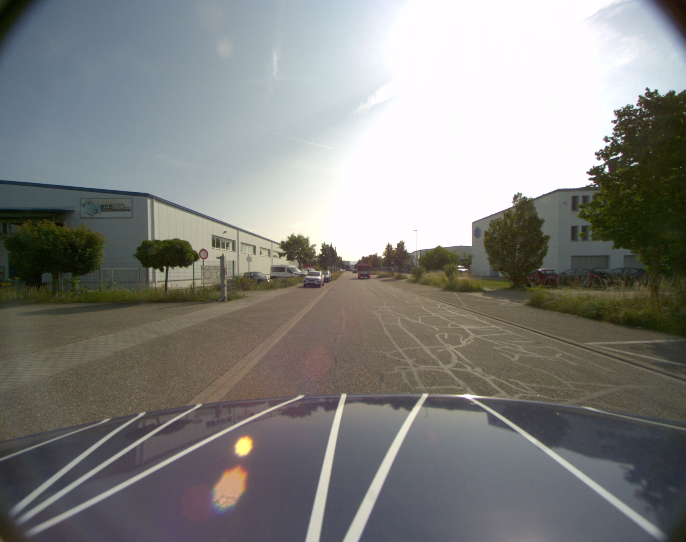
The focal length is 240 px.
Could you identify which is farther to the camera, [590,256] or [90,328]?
[590,256]

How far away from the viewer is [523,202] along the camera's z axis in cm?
1661

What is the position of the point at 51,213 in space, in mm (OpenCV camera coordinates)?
(-21377, -4398, 17572)

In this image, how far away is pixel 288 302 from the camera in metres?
12.7

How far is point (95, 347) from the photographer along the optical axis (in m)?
5.23

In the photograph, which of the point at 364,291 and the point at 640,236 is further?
the point at 364,291

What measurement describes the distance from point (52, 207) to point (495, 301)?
32.3 metres

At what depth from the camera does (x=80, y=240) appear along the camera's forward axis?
40.0 feet

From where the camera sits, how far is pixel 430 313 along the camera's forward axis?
9460 mm

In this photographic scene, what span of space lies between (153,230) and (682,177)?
2703cm

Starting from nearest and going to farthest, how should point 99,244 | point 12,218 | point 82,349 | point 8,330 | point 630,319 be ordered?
1. point 82,349
2. point 630,319
3. point 8,330
4. point 99,244
5. point 12,218

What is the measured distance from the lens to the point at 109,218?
19.0 meters

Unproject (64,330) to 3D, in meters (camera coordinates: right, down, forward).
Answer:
(-7.80, 1.59, 6.71)

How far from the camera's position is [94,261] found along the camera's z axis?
41.7 ft

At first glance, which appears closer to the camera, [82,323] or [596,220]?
[596,220]

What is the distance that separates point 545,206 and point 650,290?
2546 cm

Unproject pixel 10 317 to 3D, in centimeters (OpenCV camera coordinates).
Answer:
(-1236, 162, 892)

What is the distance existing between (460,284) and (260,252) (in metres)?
35.1

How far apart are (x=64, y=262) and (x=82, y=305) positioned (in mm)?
2240

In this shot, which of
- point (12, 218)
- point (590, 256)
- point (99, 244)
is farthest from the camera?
point (590, 256)

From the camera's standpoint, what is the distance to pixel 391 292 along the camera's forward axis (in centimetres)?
1866

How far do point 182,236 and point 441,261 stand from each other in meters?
41.8

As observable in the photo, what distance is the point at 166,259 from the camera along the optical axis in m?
11.4
